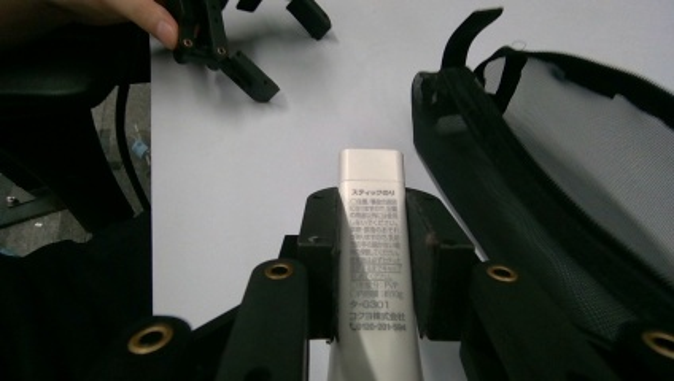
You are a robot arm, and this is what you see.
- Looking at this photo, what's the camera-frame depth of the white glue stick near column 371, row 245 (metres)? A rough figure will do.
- Around 0.09 m
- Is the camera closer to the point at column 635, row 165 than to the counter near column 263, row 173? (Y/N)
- Y
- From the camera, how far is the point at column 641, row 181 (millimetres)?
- Around 163 mm
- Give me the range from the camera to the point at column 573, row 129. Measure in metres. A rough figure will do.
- Around 0.18 m
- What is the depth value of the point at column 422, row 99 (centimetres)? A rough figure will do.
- Around 18 cm
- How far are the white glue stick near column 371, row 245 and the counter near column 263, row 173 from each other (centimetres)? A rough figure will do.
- Around 15 cm
